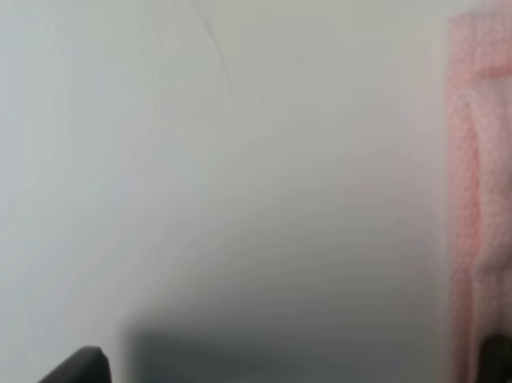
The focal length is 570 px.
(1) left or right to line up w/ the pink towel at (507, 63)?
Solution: I'm going with right.
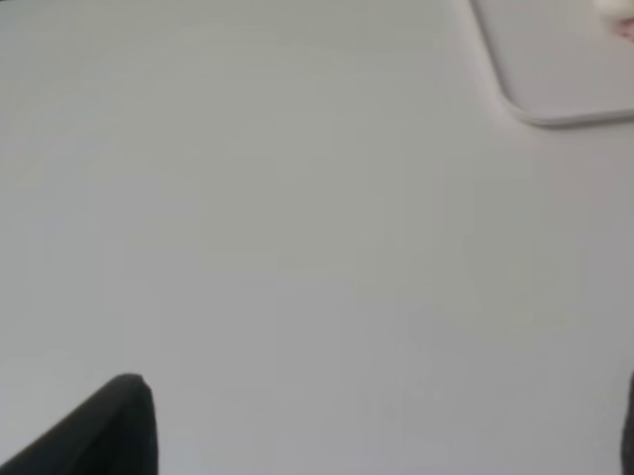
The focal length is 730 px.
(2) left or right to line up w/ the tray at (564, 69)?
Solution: I'm going with right.
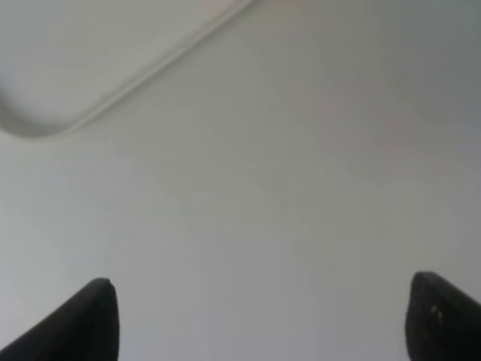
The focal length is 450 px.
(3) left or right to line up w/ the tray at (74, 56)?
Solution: I'm going with left.
